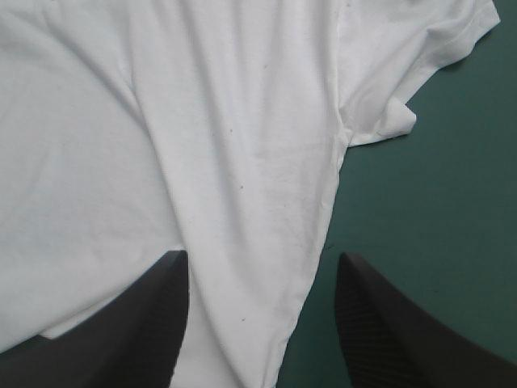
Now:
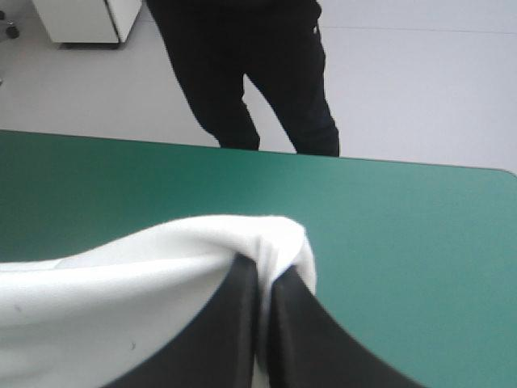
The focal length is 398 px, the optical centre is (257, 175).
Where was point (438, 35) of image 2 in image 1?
out of view
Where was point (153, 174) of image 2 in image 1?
out of view
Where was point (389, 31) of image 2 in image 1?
out of view
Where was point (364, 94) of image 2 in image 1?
out of view
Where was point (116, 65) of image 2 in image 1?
out of view
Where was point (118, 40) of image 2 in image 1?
out of view
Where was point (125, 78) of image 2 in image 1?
out of view
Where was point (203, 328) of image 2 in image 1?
on the gripper
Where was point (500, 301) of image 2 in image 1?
out of view
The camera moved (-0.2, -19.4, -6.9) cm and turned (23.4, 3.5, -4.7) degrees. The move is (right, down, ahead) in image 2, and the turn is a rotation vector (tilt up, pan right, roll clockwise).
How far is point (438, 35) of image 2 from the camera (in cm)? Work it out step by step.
Same point in image 1: out of view, so can't triangulate
Depth ≈ 184.7 cm
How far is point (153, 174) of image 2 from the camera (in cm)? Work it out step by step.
Same point in image 1: out of view, so can't triangulate
Depth ≈ 66.0 cm
